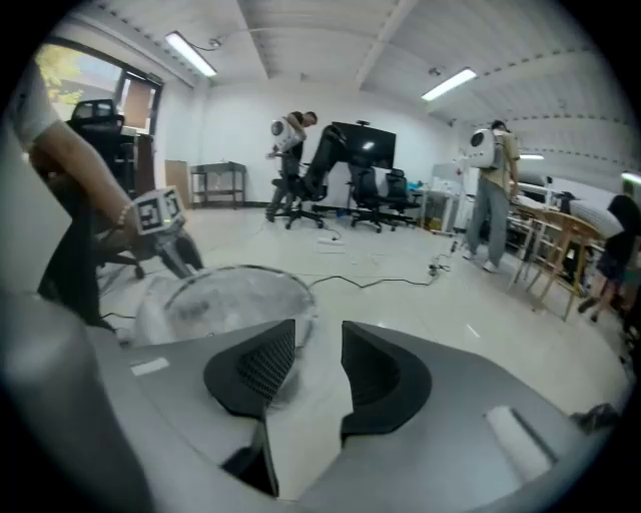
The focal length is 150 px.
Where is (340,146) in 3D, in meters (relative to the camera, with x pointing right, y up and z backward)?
(0.214, 1.139, -1.435)

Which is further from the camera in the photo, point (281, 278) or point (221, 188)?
point (221, 188)

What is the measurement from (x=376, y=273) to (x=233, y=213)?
7.631 ft

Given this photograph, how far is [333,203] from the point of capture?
9.927ft

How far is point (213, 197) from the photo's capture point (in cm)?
287.0

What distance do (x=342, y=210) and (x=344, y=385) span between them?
2877 mm

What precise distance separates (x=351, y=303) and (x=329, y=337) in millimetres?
200

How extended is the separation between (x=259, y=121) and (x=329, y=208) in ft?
7.568

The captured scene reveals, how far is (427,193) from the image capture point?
96.86 inches

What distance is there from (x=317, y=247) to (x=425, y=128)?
392.3 cm

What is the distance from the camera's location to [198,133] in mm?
2262

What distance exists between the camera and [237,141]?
2.460 m

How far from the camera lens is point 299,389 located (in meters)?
0.296

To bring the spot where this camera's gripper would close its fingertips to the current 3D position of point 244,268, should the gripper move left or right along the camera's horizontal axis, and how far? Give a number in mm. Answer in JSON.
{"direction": "left", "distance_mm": 148}

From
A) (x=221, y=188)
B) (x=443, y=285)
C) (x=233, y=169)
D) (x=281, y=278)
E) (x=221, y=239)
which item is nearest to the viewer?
(x=281, y=278)

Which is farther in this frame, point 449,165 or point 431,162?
point 431,162

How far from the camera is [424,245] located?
1534mm

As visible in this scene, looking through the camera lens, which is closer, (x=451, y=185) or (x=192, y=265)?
(x=192, y=265)

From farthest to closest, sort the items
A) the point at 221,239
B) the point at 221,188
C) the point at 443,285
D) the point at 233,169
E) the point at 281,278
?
1. the point at 221,188
2. the point at 233,169
3. the point at 221,239
4. the point at 443,285
5. the point at 281,278

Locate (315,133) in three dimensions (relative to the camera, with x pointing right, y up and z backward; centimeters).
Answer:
(-8.1, 231.0, -250.8)

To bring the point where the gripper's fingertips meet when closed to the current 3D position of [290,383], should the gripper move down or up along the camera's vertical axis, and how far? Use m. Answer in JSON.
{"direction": "down", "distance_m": 0.277}

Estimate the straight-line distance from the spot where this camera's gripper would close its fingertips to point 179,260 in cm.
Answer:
31.0

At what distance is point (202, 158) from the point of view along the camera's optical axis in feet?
8.187

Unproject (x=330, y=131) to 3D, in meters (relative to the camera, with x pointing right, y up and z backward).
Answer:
(0.095, 1.168, -1.238)

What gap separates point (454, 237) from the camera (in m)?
2.246

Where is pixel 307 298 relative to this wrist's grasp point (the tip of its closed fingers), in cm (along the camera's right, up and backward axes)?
(-1.3, -2.3, -13.9)

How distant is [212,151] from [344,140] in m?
2.920
